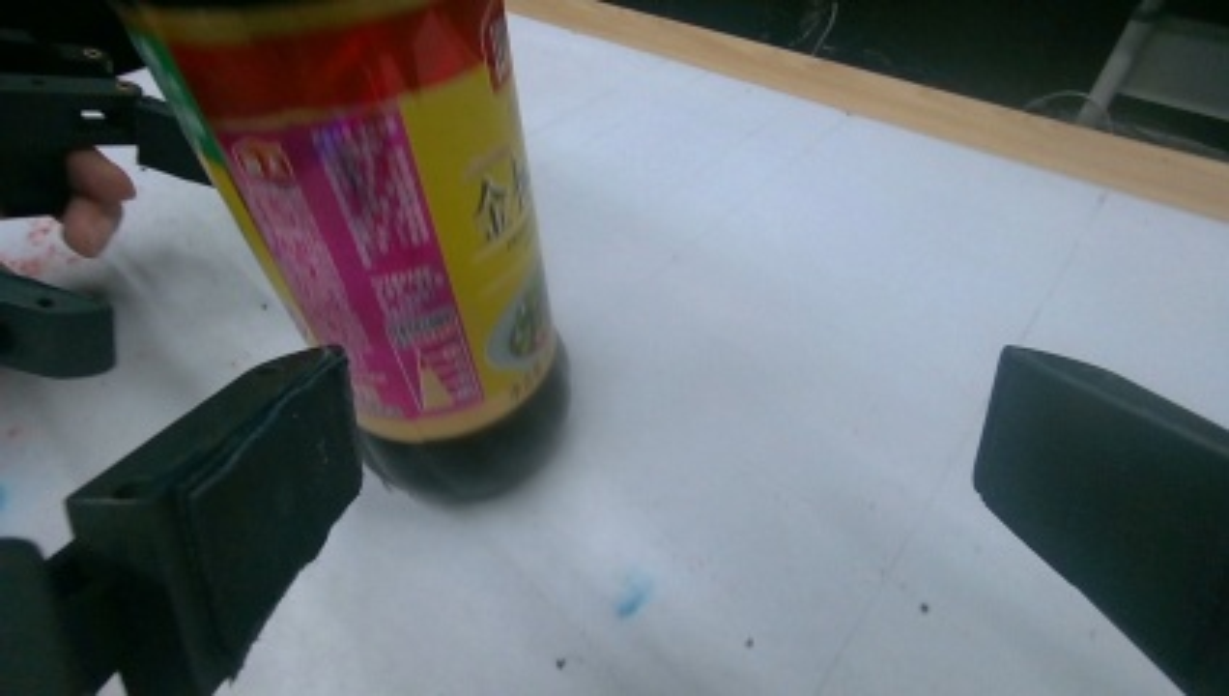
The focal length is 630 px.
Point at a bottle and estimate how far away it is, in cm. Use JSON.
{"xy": [343, 97], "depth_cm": 9.5}
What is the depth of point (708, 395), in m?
0.202
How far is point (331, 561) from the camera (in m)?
0.167
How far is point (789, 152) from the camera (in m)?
0.304
